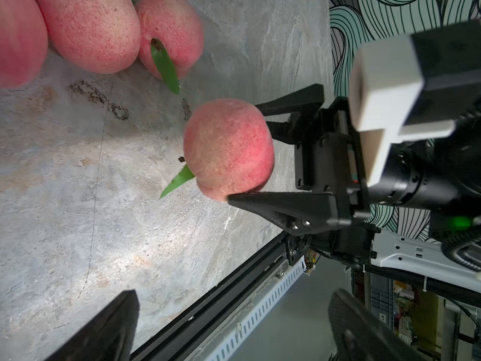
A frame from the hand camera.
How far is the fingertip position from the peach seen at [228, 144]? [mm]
roughly 99 millimeters
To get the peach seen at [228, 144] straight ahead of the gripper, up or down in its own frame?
up
